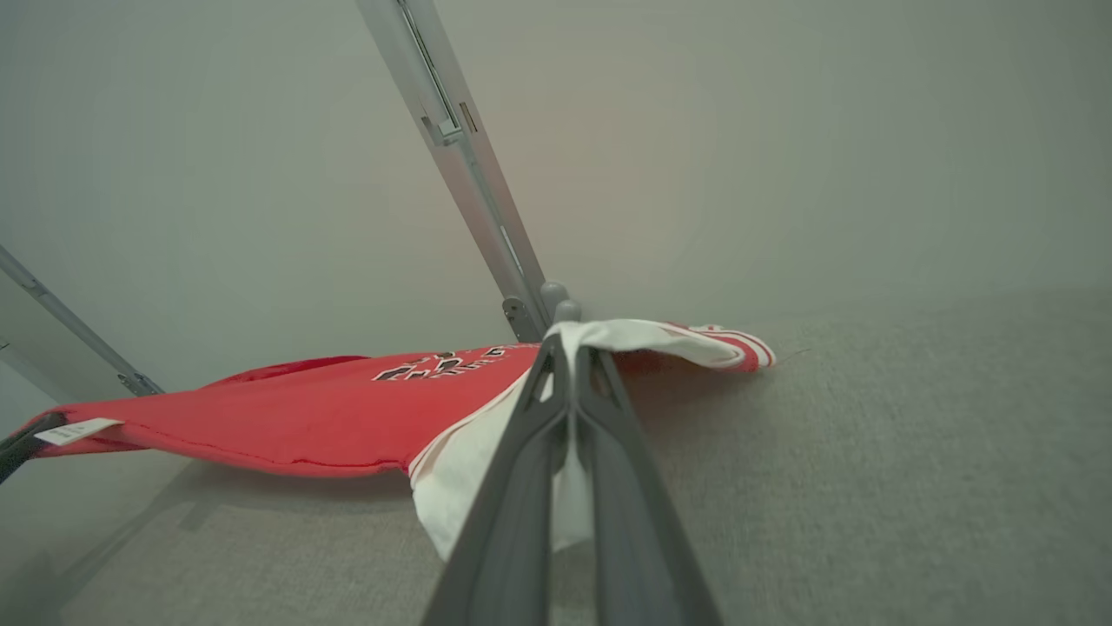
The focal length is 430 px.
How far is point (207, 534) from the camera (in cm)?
28.5
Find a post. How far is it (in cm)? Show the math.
Pixel: (460, 164)
Edges: (440, 173), (493, 148)
Apparent span = √((493 - 440)² + (173 - 148)²) = 59 px
Physical span ≈ 7.5 cm
Depth = focal length × physical span / apparent span = 430 × 7.5 / 59 = 54.7 cm
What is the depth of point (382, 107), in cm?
50.2
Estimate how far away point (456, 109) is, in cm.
49.5
